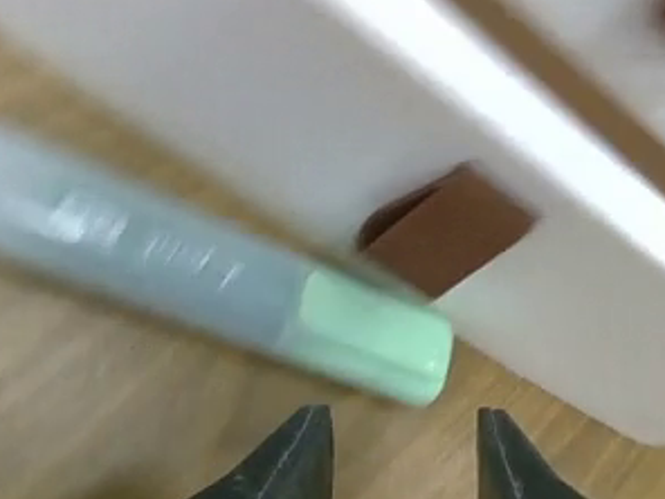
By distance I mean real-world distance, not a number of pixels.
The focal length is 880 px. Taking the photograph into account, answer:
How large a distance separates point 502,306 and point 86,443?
0.099 metres

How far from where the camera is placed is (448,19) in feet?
0.505

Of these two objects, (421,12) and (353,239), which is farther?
(353,239)

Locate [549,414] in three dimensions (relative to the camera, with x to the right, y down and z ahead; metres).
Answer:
(0.062, 0.048, 0.246)

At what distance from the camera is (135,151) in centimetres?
20.2

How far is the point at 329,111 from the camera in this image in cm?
16.7

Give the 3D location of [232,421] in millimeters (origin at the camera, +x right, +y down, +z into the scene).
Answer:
(-22, 38, 198)

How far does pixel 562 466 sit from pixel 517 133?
0.412 ft

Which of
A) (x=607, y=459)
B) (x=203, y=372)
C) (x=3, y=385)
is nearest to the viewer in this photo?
(x=3, y=385)

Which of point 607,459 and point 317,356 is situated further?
point 607,459

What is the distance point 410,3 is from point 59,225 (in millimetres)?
80

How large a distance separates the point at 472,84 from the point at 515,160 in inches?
0.63

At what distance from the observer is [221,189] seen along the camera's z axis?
21.0 centimetres

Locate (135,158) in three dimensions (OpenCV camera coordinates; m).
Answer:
(-0.043, -0.020, 0.202)

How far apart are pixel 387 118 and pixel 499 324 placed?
0.080 metres

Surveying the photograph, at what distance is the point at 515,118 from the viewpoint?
0.157m

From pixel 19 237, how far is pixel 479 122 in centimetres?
8.9

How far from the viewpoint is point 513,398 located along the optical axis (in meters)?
0.241

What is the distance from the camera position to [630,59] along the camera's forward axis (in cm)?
16.1

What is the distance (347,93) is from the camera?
0.527ft

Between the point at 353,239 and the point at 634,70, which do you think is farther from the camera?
the point at 353,239

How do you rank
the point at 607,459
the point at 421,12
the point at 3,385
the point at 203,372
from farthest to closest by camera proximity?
the point at 607,459, the point at 203,372, the point at 3,385, the point at 421,12

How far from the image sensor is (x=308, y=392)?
0.210m
